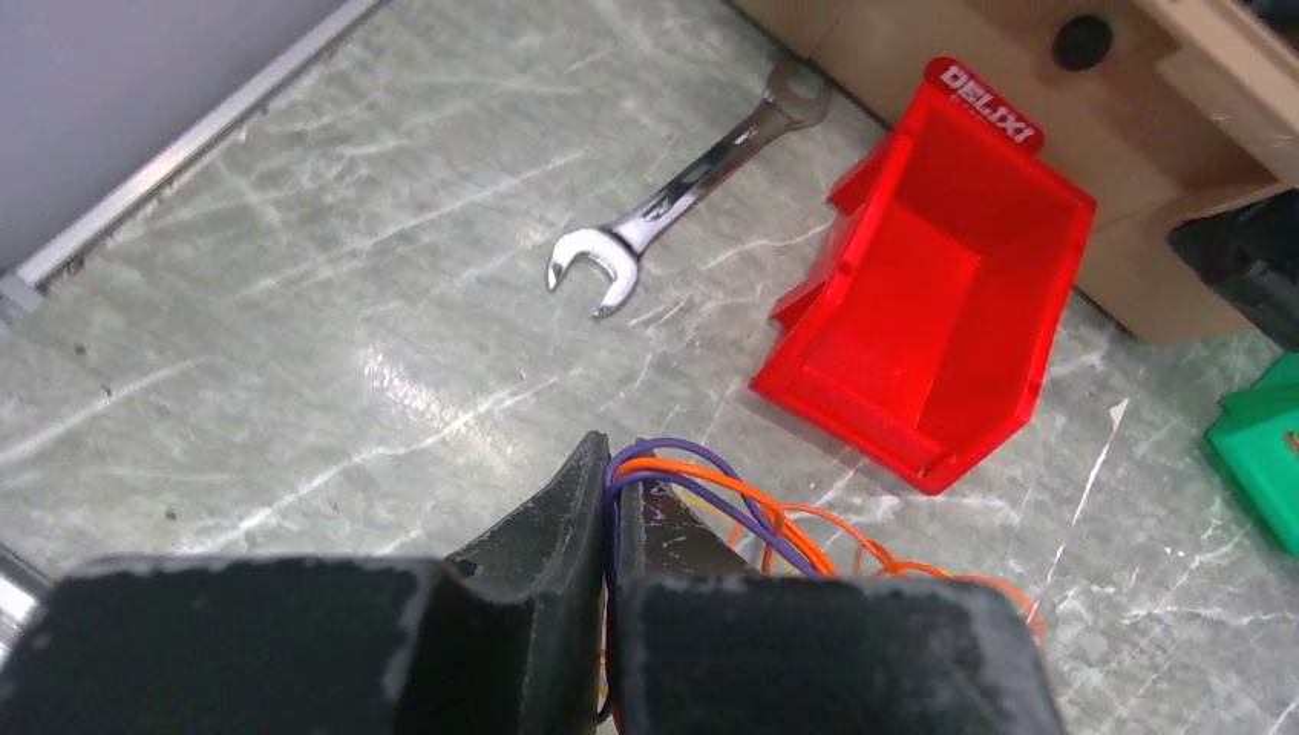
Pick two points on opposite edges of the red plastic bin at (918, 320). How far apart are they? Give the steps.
Actual span ~ 18.4 cm
Edge pixels: (848, 442), (1023, 150)
Span in pixels = sqrt((1023 - 848)**2 + (442 - 150)**2) = 340 px
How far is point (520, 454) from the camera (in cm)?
33.3
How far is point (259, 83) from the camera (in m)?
0.35
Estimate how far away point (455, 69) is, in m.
0.37
